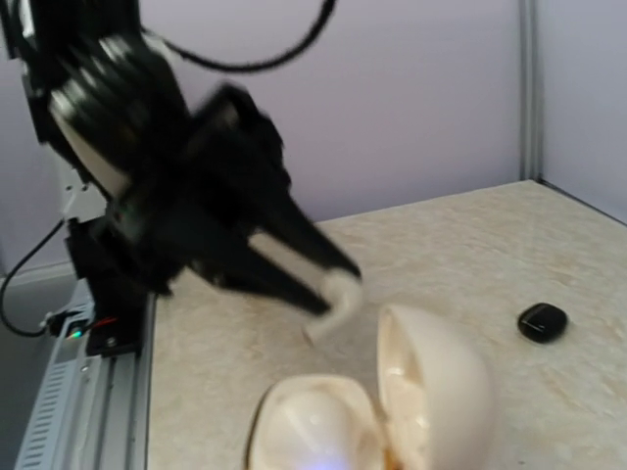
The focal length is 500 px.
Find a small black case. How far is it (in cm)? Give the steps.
Pixel: (542, 321)
Endpoints: (522, 312), (563, 333)
Size in pixels = sqrt((563 - 522)^2 + (333 - 312)^2) = 46 px
Actual size: about 4.8 cm
Distance = focal length * actual size / size in pixels = 500 * 4.8 / 46 = 52.2 cm
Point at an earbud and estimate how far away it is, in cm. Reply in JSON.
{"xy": [336, 297], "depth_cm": 19.5}
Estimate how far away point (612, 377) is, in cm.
42.4
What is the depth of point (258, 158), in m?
0.208
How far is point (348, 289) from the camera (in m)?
0.196
